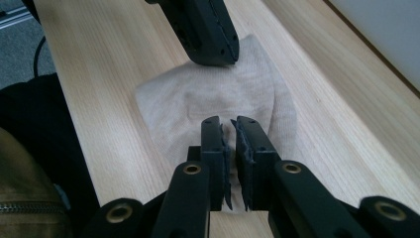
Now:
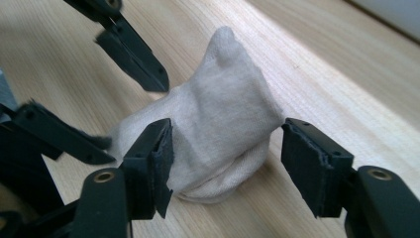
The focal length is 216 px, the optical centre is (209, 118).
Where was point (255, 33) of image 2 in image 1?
[287, 60]
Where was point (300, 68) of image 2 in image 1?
[322, 103]
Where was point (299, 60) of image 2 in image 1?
[322, 95]
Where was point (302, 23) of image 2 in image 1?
[331, 61]
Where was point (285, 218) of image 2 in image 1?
hidden
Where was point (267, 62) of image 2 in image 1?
[294, 91]
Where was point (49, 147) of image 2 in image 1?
on the gripper
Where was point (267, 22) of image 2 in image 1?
[301, 53]
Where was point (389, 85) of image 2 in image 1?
[395, 135]
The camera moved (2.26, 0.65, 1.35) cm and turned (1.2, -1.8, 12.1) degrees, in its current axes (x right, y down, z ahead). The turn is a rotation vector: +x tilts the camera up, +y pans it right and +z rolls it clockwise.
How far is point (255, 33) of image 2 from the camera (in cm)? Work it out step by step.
Match in image 1: (287, 60)
Lens distortion: small
Corrected for the turn = (287, 60) rotated by (-1.2, 1.8, -12.1) degrees = (281, 48)
Shift in x = 281 - 255 = 26 px
Pixels from centre = 281 - 209 = 72 px
Depth = (focal length * move right - pixels from centre * move ahead) / shift = (216 * 2.26 - 72 * 1.35) / 26 = (488.16 - 97.2) / 26 = 390.96 / 26 = 15.0 cm
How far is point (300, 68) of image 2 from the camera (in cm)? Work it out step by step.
Match in image 1: (322, 103)
Lens distortion: small
Corrected for the turn = (322, 103) rotated by (-1.2, 1.8, -12.1) degrees = (325, 83)
Shift in x = 325 - 300 = 25 px
Pixels from centre = 325 - 209 = 116 px
Depth = (focal length * move right - pixels from centre * move ahead) / shift = (216 * 2.26 - 116 * 1.35) / 25 = (488.16 - 156.6) / 25 = 331.56 / 25 = 13.3 cm
